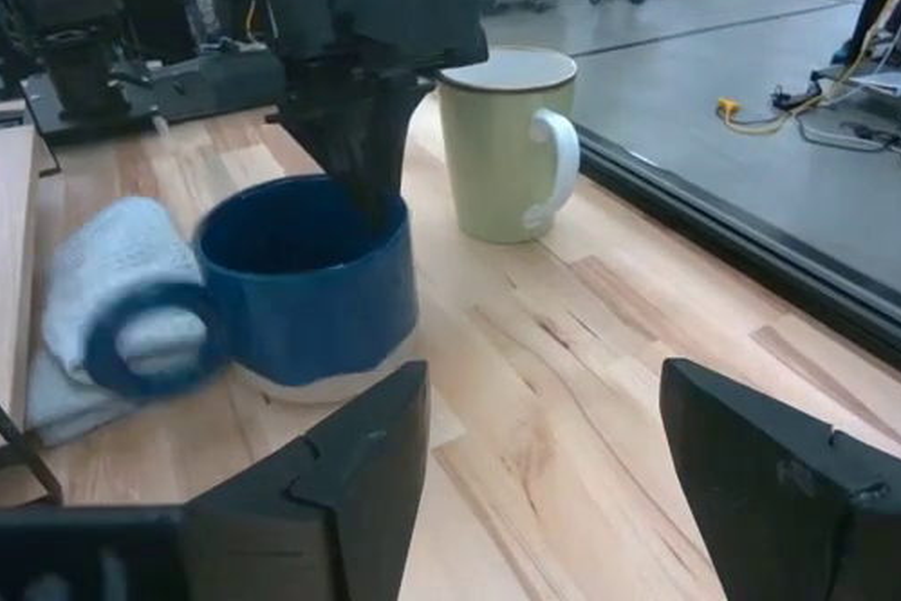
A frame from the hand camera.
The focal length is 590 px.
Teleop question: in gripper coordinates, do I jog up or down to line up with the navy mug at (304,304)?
Shift down.
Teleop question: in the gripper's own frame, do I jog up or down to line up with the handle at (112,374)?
It's down in the gripper's frame.
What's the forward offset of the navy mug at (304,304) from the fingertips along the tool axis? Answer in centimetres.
Roughly 14.4 cm ahead of the tips.
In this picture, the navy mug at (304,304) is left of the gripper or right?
Left, judging by the image.
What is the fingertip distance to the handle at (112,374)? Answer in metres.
I'd put it at 0.259 m.
